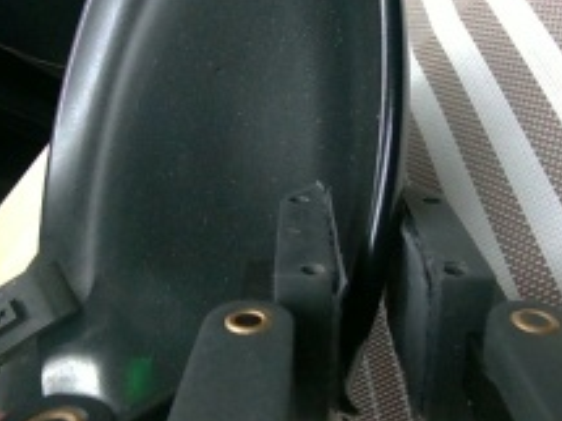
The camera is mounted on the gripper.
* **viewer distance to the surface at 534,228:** 16.8 centimeters.
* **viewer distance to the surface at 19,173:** 184.5 centimeters.
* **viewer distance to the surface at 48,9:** 171.0 centimeters.
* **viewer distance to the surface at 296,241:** 8.3 centimeters.
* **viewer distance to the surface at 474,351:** 7.1 centimeters.
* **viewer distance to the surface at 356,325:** 8.6 centimeters.
